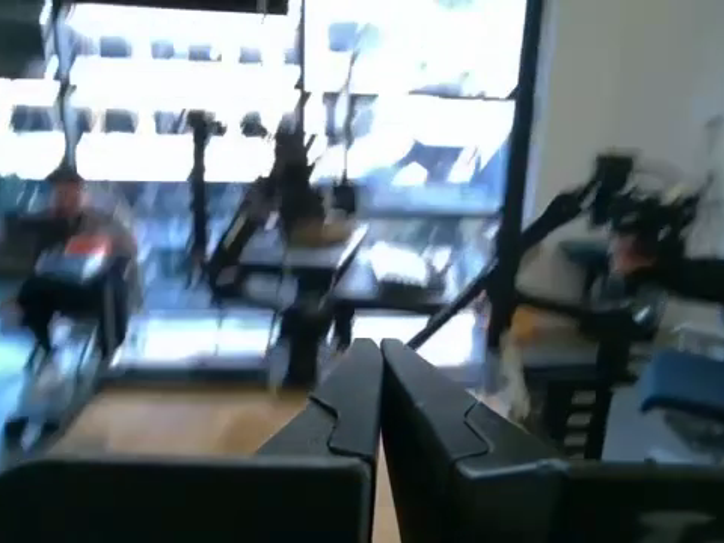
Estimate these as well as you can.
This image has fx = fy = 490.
Give me the depth of point (64, 76).
10.1 feet
Does the gap between the lens and point (481, 435) exceed 0.4 feet? Yes or no?
no
Compare the depth of point (41, 208) and point (166, 107). Which is farther?
point (166, 107)
Point (359, 77) — depth?
11.0 feet
